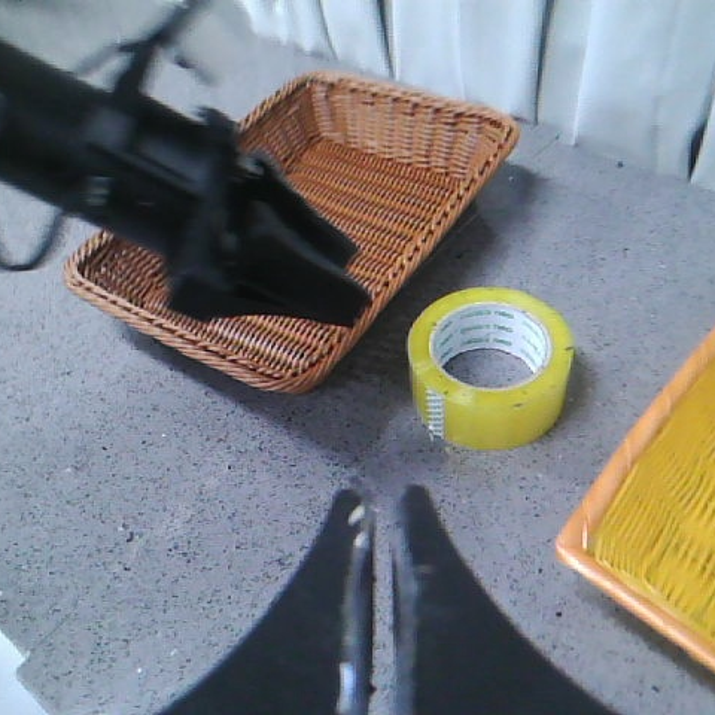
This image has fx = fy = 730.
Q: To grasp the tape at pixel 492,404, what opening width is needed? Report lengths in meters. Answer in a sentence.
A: The estimated width of the tape at pixel 492,404 is 0.107m.
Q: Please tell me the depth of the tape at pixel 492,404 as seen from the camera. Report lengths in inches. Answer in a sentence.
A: The tape at pixel 492,404 lies at roughly 18.4in from the camera.
